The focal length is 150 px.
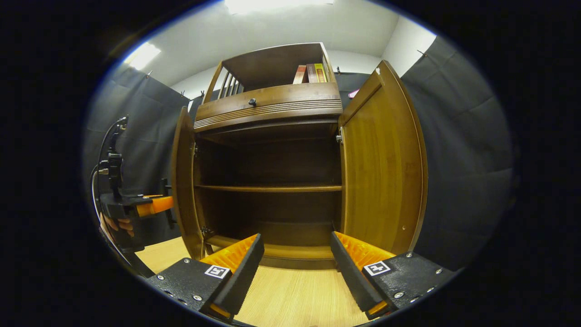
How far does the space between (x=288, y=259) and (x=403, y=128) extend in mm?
600

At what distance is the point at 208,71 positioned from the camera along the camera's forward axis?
149.6 cm

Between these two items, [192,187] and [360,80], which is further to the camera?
[360,80]

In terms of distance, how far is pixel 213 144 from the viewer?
0.672m

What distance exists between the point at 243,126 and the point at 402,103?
0.480m

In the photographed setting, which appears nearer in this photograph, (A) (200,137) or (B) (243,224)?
(A) (200,137)

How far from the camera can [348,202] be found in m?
0.377

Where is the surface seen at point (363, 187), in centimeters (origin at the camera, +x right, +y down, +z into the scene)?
(15.4, 4.9, 28.2)

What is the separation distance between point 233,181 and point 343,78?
4.236 ft

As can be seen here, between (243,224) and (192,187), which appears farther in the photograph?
(243,224)

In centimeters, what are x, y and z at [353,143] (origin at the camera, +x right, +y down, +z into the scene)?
(15.4, -6.6, 33.6)

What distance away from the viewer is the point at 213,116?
0.499m

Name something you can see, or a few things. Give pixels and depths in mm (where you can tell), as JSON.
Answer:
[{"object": "wooden shoe cabinet", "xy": [268, 106], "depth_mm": 459}, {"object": "light wooden floor", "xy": [290, 295]}]

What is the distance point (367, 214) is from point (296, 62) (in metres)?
0.959

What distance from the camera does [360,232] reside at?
27.4 cm

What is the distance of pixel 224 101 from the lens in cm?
50.1

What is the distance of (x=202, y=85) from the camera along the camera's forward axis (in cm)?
138.1

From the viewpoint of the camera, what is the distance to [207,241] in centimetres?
50.2
